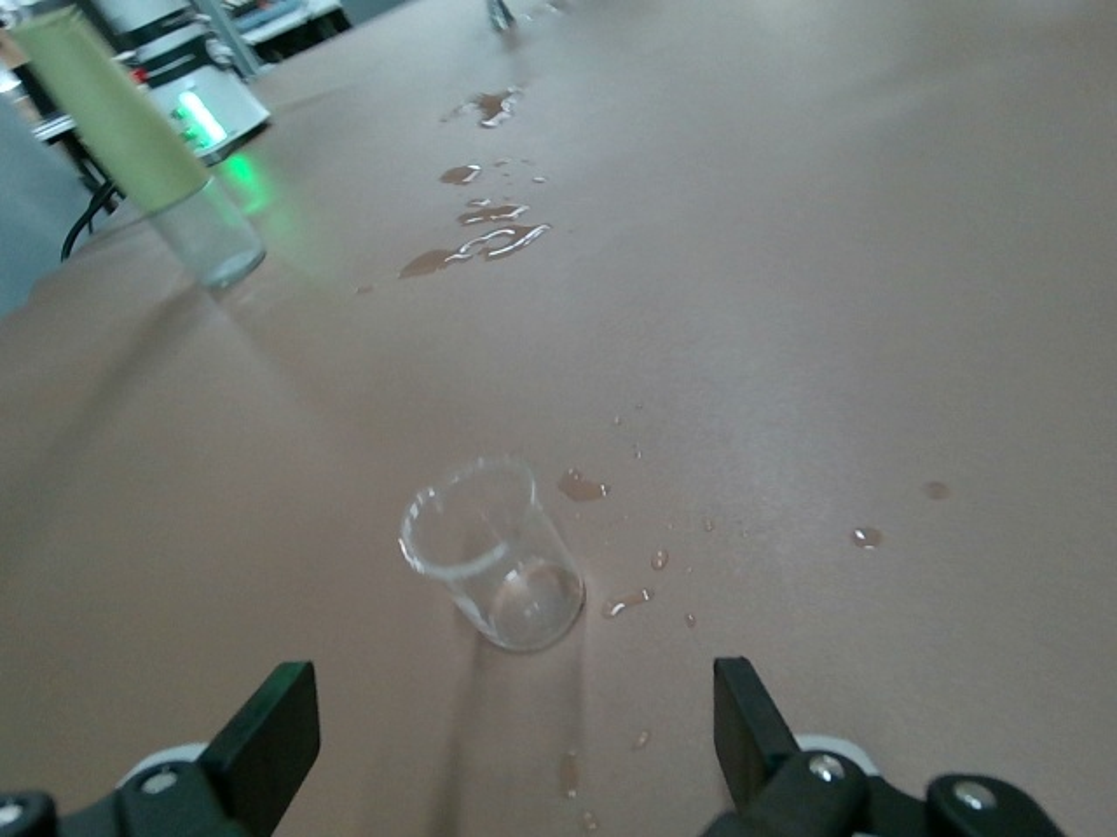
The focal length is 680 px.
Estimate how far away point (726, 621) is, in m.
0.238
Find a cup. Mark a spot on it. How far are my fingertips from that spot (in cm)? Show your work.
Where the fingertips would meet: at (517, 667), depth ≈ 16.4 cm
Cup: at (493, 555), depth ≈ 26.3 cm
Forward = object depth − fingertip depth = 26.3 − 16.4 = 9.9 cm
Right of the fingertips ≈ -1.6 cm
Down from the fingertips ≈ -0.8 cm
Distance = √(forward² + right² + down²) = √(9.9² + (-1.6)² + (-0.8)²) = 10.1 cm
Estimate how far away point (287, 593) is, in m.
0.323
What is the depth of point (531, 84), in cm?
77.8
